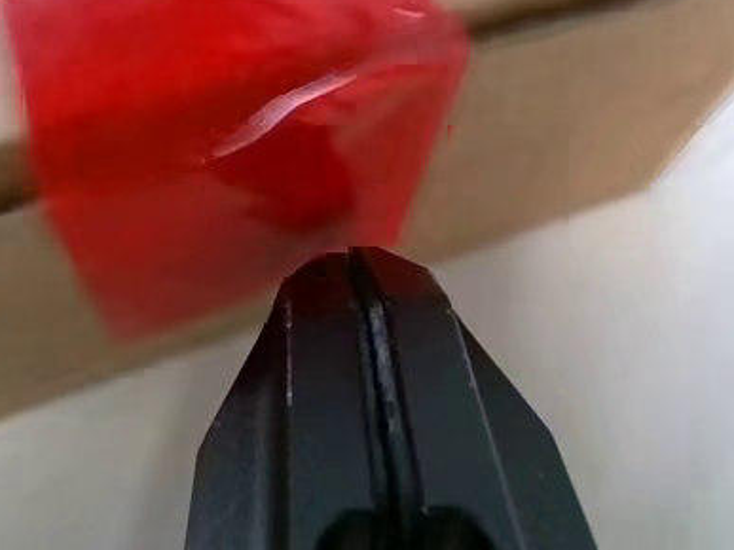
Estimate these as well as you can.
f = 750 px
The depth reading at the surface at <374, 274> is 8.0 centimetres.
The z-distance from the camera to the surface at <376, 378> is 6.8 centimetres.
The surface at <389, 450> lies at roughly 6.3 centimetres from the camera.
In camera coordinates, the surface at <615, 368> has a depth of 11.9 centimetres.
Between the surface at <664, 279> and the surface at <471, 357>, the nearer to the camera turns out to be the surface at <471, 357>.
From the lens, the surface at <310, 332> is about 7.1 centimetres away.
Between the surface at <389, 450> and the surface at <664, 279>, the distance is 8.0 centimetres.
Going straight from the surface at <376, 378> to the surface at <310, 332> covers 0.8 centimetres.
